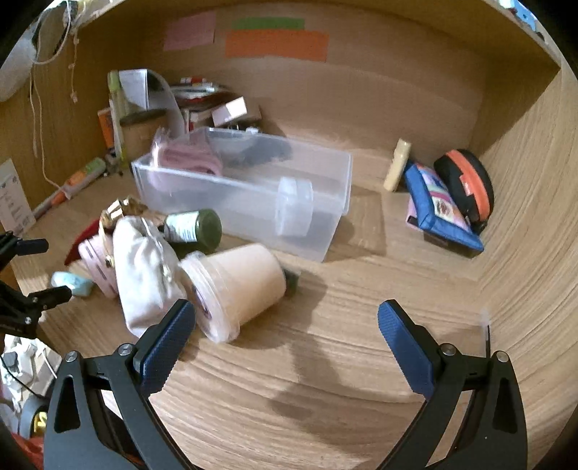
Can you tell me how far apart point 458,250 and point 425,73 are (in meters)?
0.324

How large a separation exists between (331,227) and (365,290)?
77 millimetres

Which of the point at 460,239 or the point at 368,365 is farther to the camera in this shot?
the point at 460,239

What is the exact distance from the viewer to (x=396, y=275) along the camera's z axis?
237 millimetres

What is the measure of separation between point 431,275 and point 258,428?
0.849 ft

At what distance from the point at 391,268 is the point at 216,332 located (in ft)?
0.680

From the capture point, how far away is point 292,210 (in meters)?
0.205

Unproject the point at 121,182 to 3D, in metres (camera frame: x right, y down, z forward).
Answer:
(-0.314, -0.109, 0.327)

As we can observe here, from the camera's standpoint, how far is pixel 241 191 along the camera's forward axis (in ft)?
0.676

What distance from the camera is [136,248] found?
0.430 ft

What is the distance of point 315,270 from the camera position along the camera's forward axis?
0.234 metres

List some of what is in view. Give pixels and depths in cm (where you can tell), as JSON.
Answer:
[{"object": "peach cup", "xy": [242, 286], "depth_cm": 14.7}, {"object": "orange-black round case", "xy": [470, 184], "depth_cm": 23.1}, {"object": "clear jar", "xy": [294, 206]}, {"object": "pink cloth", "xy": [188, 159], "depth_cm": 27.8}, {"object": "white pouch", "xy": [145, 271], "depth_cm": 12.8}, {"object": "green-lidded jar", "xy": [195, 226], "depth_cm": 19.4}]

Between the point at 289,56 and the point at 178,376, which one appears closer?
the point at 178,376

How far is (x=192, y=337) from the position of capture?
162mm

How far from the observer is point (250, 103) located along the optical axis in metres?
0.362

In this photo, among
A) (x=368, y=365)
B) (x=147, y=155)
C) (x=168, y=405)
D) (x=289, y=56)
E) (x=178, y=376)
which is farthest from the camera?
(x=289, y=56)

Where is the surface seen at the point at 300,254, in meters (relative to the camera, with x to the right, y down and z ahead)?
(0.015, 0.015, 0.242)

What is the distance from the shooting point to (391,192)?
0.389 meters
